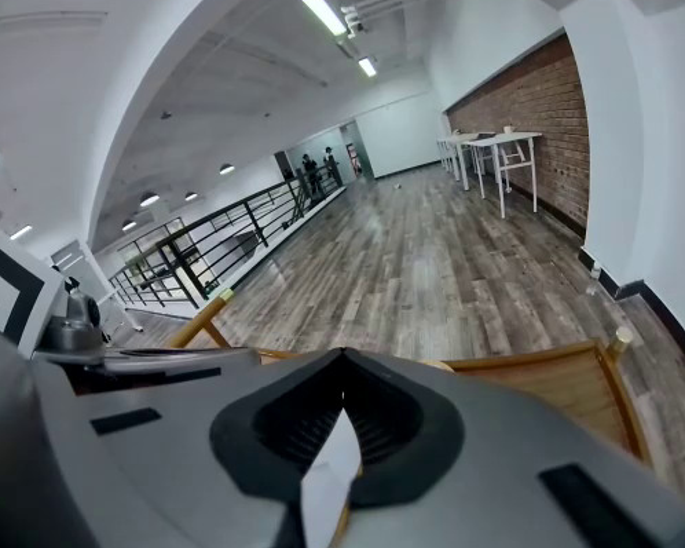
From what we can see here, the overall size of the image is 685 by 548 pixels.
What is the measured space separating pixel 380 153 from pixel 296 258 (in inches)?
156.99

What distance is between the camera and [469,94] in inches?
89.19

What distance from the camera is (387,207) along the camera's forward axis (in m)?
3.31

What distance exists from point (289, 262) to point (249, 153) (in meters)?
3.93

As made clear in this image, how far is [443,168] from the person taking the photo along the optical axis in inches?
173.77

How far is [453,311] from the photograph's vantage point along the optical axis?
113.8 cm

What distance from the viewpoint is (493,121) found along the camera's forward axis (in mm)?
1979

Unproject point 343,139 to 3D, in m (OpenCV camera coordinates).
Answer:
(0.010, -3.451, 4.710)

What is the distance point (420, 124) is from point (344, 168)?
233.4cm

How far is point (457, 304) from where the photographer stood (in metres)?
1.16

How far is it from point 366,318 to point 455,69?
3.85 metres

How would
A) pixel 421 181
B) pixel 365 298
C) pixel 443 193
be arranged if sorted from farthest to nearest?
pixel 421 181, pixel 443 193, pixel 365 298

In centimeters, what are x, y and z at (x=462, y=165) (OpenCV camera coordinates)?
(174.1, -151.6, 248.8)

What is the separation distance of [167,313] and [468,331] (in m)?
3.65

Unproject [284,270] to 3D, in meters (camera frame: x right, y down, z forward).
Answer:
(-0.740, -0.036, 2.590)

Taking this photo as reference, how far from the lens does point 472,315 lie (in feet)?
3.46

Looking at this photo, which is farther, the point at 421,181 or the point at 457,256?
the point at 421,181

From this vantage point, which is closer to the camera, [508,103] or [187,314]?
[508,103]

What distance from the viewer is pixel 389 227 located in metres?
2.52

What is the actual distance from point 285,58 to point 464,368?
4.97 m

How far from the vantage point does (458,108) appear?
10.171 feet

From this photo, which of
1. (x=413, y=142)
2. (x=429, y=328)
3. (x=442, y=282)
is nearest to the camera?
(x=429, y=328)

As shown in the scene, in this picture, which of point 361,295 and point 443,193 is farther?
point 443,193
